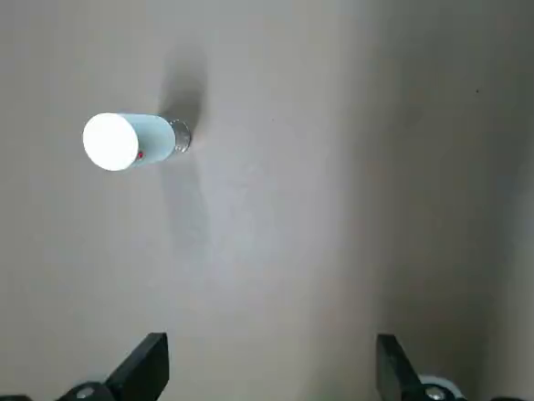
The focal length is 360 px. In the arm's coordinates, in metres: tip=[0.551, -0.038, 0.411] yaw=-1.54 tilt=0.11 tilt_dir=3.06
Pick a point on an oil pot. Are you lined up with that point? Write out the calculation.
Oil pot: at (128, 141)
Going straight down, the gripper lands at: (296, 193)
Offset right in the image ~ -0.171 m
Offset up in the image ~ 0.085 m
Image right, in the arm's axes = (cos(yaw), sin(yaw)) = (cos(-1.54), sin(-1.54)) = (0.031, -1.000)
Image up, in the arm's axes = (-sin(yaw), cos(yaw)) = (1.000, 0.031)
Move = offset right * image right + offset up * image up = -0.171 * (0.031, -1.000) + 0.085 * (1.000, 0.031) = (0.080, 0.174) m
New position = tip + move = (0.551, -0.038) + (0.080, 0.174) = (0.631, 0.136) m
Length of the move = sqrt(0.080**2 + 0.174**2) = 0.192 m
Lined up (within 0.02 m)? 0.192 >= 0.02, so no
